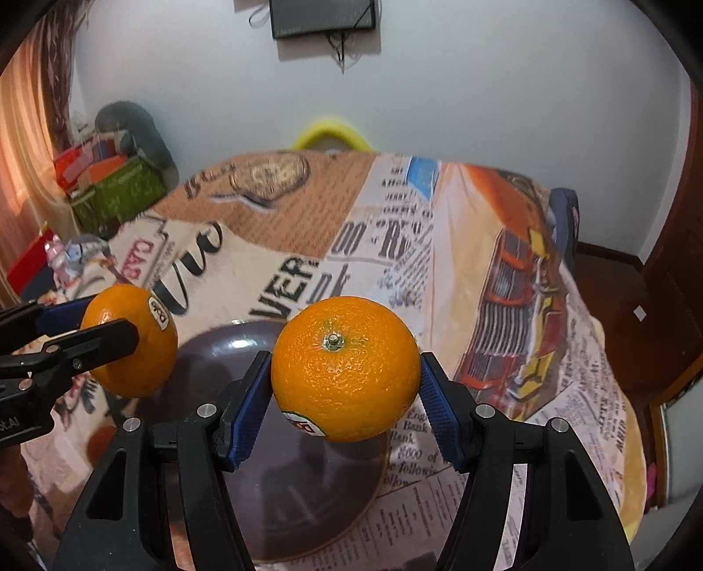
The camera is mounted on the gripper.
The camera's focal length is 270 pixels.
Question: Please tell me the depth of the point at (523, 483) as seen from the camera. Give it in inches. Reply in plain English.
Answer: The point at (523, 483) sits about 4.8 in away.

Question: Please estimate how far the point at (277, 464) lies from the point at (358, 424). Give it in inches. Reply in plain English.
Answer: Close to 4.5 in.

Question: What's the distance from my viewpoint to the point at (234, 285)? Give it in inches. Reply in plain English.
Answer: I'd say 11.2 in.

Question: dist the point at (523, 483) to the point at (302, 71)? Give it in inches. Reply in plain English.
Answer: 50.3 in

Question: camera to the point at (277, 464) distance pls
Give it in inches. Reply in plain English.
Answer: About 6.2 in.

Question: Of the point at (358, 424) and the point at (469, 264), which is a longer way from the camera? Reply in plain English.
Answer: The point at (469, 264), I'd say.

